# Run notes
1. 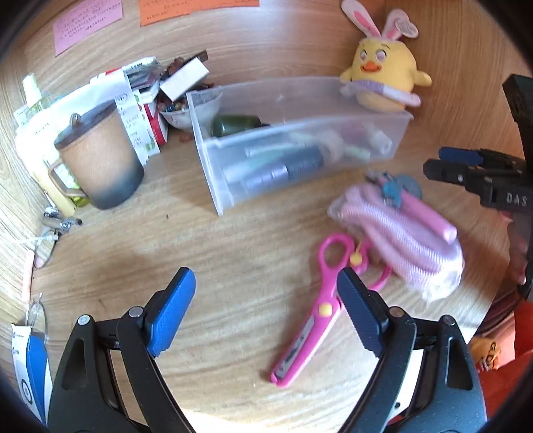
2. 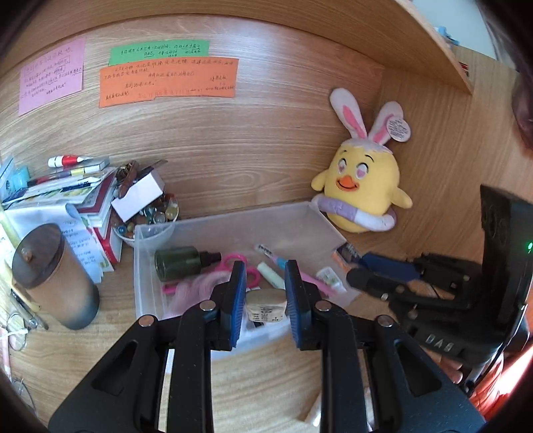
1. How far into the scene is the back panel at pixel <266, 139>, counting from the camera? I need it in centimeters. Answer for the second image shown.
34.2 centimeters
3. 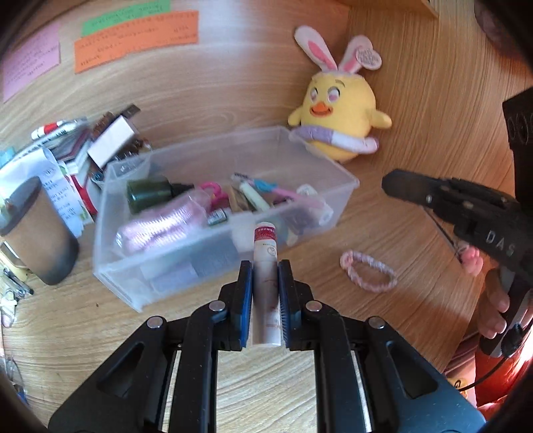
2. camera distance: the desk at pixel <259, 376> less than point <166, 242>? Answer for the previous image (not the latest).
yes
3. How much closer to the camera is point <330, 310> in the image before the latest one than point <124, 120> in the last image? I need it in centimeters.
13.0 centimeters
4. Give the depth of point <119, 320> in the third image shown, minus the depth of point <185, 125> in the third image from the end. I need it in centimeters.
-13.1 centimeters
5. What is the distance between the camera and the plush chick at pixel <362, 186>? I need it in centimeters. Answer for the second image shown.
31.9 centimeters
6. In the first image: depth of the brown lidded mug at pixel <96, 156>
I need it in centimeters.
15.2 centimeters
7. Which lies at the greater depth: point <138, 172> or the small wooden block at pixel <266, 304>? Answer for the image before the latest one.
point <138, 172>
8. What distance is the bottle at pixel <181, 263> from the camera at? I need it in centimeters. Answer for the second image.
22.9 centimeters
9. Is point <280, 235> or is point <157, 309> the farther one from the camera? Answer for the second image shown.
point <280, 235>
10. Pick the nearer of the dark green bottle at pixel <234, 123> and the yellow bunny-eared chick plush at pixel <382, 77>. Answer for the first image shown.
the dark green bottle
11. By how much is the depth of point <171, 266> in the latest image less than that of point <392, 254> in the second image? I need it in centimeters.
21.2 centimeters
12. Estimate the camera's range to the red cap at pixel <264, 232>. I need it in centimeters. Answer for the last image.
13.8 centimeters
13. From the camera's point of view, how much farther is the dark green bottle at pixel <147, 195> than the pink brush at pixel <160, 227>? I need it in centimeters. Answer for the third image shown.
7.9 centimeters
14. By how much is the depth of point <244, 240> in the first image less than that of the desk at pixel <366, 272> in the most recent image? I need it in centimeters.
3.4 centimeters
